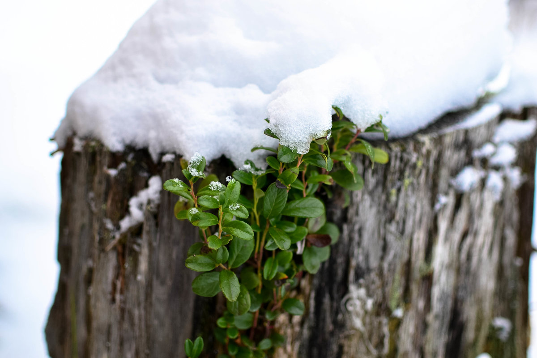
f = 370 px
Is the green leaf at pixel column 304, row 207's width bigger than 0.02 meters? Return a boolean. false
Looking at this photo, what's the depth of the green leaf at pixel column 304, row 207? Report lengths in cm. 19.1 centimeters
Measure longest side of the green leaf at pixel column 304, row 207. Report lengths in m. 0.021 meters
